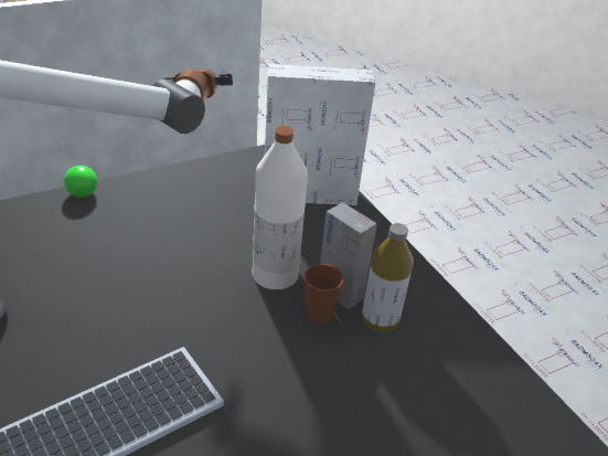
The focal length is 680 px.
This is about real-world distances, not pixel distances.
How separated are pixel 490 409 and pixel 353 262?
32.2cm

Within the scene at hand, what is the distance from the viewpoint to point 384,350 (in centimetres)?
115.9

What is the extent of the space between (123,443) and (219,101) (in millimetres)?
1131

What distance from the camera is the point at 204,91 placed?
3.709 ft

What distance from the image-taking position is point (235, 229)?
4.551 feet

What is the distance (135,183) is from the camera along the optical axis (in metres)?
1.485

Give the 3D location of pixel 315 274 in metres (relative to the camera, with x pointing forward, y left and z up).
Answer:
(1.189, -0.019, -0.081)

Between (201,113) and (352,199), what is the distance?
0.500 metres

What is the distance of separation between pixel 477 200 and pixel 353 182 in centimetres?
148.9

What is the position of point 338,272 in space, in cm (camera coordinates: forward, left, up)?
(117.5, -5.9, -7.6)

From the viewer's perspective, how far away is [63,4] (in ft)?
5.040

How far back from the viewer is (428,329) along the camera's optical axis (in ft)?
3.955

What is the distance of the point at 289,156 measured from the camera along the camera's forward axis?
1.107 m

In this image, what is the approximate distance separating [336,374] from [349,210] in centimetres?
27.7

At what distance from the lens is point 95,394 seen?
102.4 cm

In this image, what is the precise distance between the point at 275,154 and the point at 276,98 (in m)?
0.249

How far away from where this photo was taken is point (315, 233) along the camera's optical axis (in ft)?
4.577

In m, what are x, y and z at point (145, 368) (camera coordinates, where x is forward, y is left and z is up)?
(1.068, 0.252, -0.222)
